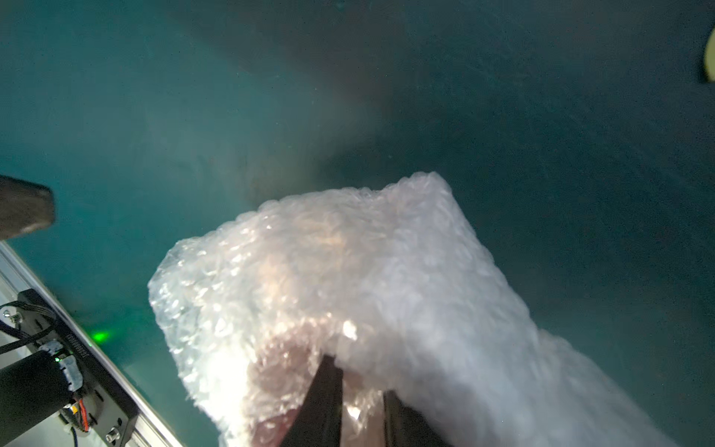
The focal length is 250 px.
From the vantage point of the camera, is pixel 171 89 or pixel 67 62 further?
pixel 67 62

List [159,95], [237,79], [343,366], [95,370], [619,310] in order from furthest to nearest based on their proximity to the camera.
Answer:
[95,370], [159,95], [237,79], [619,310], [343,366]

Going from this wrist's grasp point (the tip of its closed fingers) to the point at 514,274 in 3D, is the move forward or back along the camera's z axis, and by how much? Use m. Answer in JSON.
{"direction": "forward", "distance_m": 0.026}

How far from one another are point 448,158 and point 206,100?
0.15 meters

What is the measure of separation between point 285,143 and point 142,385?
27.7cm

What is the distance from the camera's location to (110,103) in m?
0.19

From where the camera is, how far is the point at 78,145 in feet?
0.69

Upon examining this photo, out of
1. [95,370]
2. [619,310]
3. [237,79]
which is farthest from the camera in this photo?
[95,370]

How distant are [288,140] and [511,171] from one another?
11.7 centimetres

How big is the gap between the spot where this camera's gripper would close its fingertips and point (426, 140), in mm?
96

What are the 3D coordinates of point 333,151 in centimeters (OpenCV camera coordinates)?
(-1.3, -3.4, 13.9)

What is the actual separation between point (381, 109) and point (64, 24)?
25.8 centimetres

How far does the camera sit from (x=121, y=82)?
0.590 ft

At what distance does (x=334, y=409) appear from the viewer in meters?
0.07

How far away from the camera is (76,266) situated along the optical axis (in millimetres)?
248

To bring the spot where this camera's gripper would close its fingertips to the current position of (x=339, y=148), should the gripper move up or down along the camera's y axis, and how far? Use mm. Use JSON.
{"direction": "up", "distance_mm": 85}

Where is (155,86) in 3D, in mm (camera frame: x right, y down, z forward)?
(-138, -83, 171)

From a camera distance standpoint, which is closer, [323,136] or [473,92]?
[473,92]

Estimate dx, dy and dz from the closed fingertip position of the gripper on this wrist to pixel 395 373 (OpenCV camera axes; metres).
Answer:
(0.010, -0.010, -0.027)

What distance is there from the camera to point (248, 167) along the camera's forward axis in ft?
0.52

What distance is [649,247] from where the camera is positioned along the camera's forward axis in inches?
4.09

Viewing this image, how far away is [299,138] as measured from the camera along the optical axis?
0.473 feet

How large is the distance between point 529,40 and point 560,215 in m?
0.07

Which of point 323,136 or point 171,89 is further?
point 171,89

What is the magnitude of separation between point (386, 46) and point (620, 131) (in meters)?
0.10

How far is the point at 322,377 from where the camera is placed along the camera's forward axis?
0.253ft

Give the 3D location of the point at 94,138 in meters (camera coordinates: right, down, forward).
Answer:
(-0.210, -0.058, 0.200)
